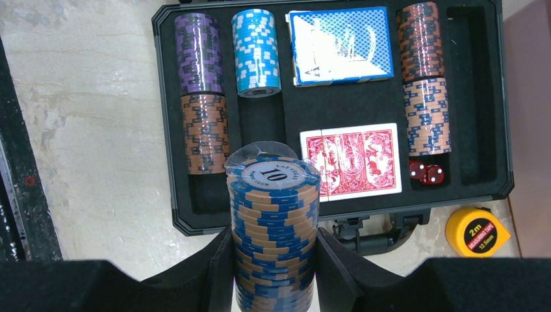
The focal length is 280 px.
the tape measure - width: 6 centimetres
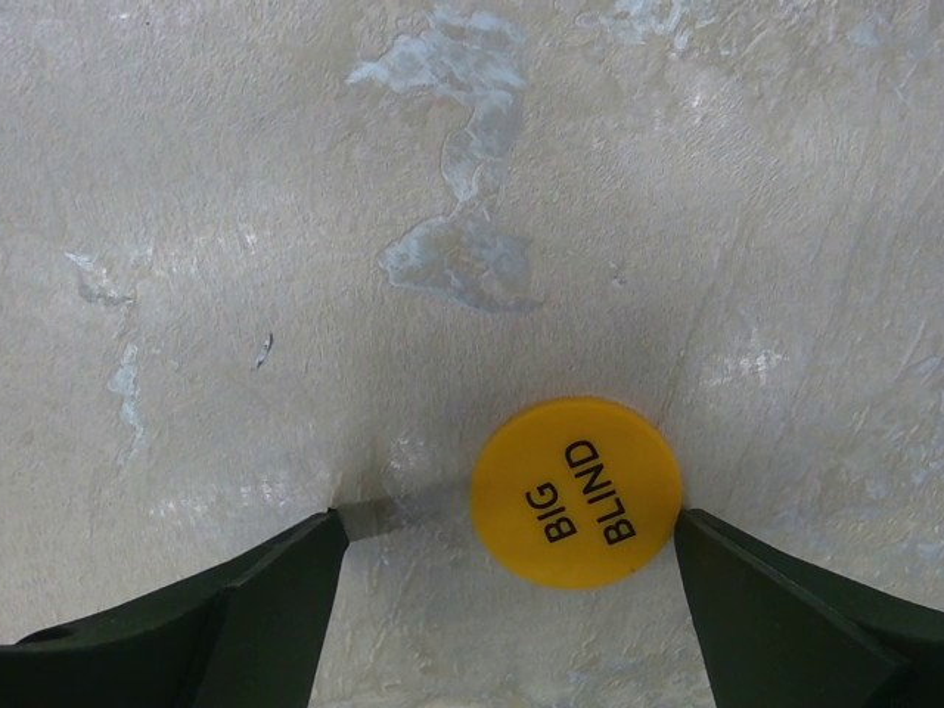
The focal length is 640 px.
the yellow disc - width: 5 centimetres
